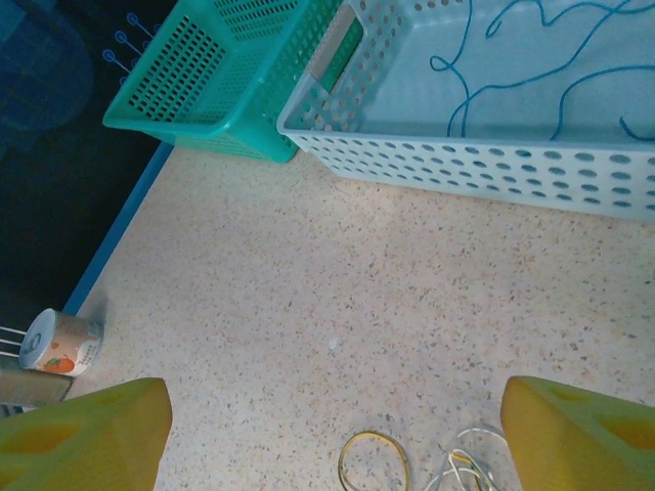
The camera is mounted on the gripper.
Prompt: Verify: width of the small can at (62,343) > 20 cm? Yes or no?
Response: No.

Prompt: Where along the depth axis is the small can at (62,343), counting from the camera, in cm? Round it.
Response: Approx. 48 cm.

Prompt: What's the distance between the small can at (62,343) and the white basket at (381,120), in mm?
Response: Approx. 452 mm.

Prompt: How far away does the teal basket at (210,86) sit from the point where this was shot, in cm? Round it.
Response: Approx. 64 cm.

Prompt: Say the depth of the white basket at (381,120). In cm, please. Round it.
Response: Approx. 39 cm.

